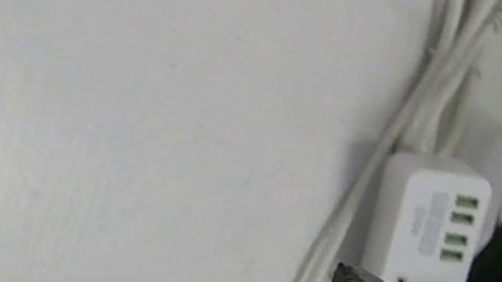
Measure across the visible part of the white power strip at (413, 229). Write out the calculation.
Real size ≈ 6.4 cm
Opposite edges: (373, 220), (479, 245)
Size in pixels = sqrt((479 - 373)^2 + (245 - 220)^2) = 109 px
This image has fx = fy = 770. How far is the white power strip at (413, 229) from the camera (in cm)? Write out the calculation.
Depth = focal length * real size / size in pixels = 770 * 6.4 / 109 = 45.2 cm
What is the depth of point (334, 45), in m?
0.411
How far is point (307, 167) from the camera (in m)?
0.418
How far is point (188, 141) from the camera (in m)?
0.347
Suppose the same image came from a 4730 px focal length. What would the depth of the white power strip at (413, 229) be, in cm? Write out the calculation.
Depth = focal length * real size / size in pixels = 4730 * 6.4 / 109 = 277.7 cm
